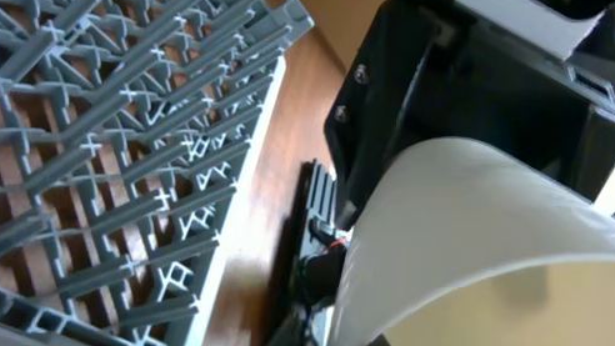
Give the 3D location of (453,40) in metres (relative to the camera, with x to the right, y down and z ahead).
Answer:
(0.056, -0.051, 0.155)

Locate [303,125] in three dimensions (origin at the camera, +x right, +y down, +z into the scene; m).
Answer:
(-0.006, -0.074, 0.647)

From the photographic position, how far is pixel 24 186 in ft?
0.96

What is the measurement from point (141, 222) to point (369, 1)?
64.1 cm

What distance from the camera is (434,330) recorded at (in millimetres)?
126

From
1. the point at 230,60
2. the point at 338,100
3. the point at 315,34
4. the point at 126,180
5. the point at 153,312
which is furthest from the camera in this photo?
the point at 315,34

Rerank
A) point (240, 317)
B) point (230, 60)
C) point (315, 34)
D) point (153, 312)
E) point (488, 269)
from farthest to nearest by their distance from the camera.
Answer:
point (315, 34), point (230, 60), point (240, 317), point (153, 312), point (488, 269)

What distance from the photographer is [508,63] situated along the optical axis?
0.492ft

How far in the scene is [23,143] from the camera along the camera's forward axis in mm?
295

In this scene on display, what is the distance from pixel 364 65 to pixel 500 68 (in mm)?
52

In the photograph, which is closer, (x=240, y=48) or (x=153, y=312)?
(x=153, y=312)

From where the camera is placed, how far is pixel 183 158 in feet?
1.34

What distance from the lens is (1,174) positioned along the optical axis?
290 mm

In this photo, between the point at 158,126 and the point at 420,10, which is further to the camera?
the point at 158,126

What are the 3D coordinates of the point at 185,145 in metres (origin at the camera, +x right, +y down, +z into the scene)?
(-0.091, -0.020, 0.312)

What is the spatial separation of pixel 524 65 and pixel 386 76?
0.184 ft

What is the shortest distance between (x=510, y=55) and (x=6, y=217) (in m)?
0.32

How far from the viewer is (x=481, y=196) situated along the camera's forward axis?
8.6cm

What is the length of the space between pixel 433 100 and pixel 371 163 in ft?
0.18

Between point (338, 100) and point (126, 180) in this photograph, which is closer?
point (338, 100)

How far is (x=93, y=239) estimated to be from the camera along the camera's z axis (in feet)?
1.05

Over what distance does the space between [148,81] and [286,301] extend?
27.7cm

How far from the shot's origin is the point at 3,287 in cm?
26.8
